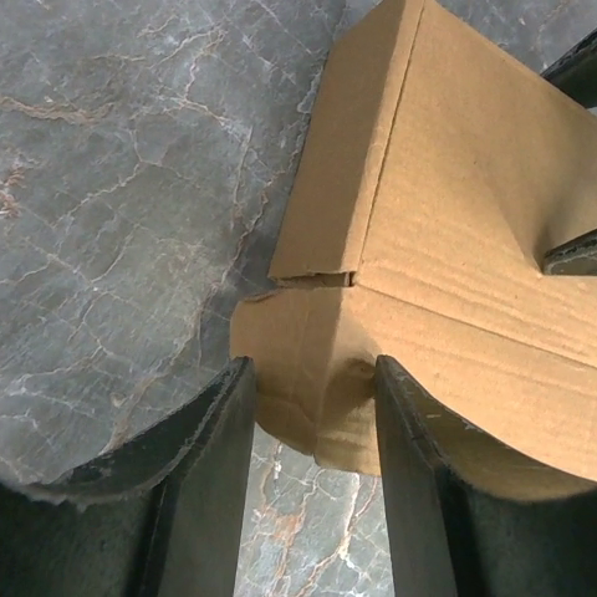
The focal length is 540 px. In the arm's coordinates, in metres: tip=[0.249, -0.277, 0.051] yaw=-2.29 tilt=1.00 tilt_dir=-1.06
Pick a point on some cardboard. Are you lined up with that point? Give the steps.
Cardboard: pixel (463, 171)
Going straight down, the gripper lands at: (312, 367)
Gap right in the image ≈ 0.049 m
Gap up in the image ≈ 0.059 m
Image right, in the arm's axes = (cos(yaw), sin(yaw)) = (cos(-2.29), sin(-2.29)) = (-0.659, -0.752)
Image up, in the arm's axes = (-sin(yaw), cos(yaw)) = (0.752, -0.659)
Move = gap right * image right + gap up * image up = 0.049 * (-0.659, -0.752) + 0.059 * (0.752, -0.659) = (0.012, -0.076) m
Goal = tip + move = (0.249, -0.277) + (0.012, -0.076) = (0.261, -0.353) m
Distance to move = sqrt(0.012^2 + (-0.076)^2) = 0.077 m
Lined up (within 0.02 m)? 0.077 >= 0.02, so no
